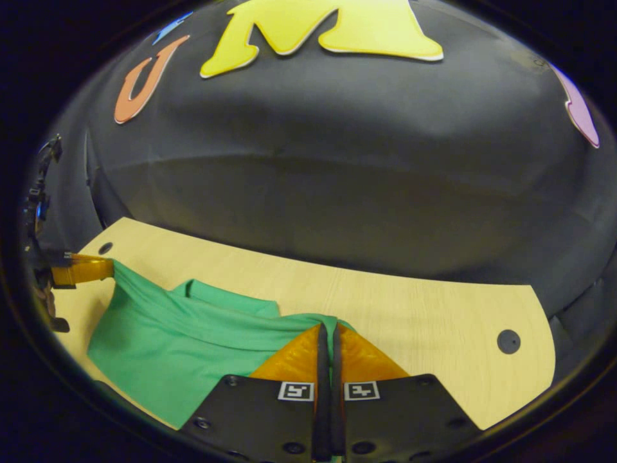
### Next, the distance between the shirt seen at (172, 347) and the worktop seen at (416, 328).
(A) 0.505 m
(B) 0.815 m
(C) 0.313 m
C

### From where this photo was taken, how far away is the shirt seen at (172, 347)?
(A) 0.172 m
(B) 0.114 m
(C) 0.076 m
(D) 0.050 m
A

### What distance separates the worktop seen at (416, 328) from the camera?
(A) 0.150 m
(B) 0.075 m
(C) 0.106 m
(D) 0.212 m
D

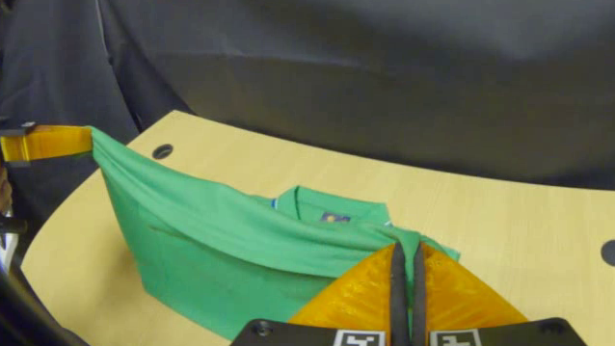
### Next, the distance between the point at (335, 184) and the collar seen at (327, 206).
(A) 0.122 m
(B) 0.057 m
B

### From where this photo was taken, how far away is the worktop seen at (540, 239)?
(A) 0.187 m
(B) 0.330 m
B

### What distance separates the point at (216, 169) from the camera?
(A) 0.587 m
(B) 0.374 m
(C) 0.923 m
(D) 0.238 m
A

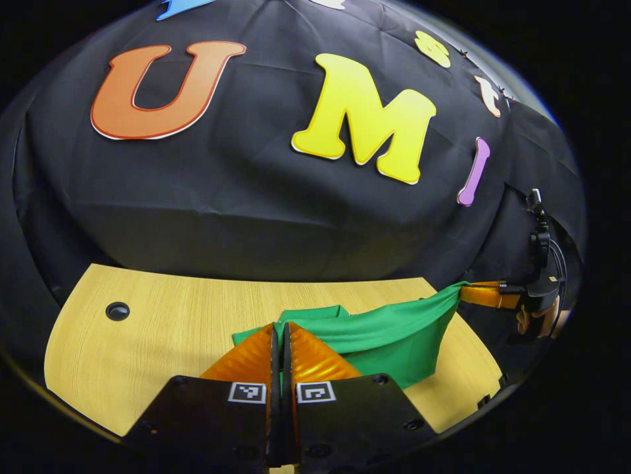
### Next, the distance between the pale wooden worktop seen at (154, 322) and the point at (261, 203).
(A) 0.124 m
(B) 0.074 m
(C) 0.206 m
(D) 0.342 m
D

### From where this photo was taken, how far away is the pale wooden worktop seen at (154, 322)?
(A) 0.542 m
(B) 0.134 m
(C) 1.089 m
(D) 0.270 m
D

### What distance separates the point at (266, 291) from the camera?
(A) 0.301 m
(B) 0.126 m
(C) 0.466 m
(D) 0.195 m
C

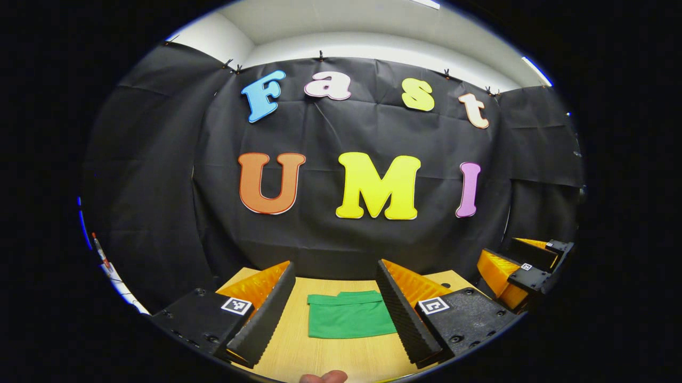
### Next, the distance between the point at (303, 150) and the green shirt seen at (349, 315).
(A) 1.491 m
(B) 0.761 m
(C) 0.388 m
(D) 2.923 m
B

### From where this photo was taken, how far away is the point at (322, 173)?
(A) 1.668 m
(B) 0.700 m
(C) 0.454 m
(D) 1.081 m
B

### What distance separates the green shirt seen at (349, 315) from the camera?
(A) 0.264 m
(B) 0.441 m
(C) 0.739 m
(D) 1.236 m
B

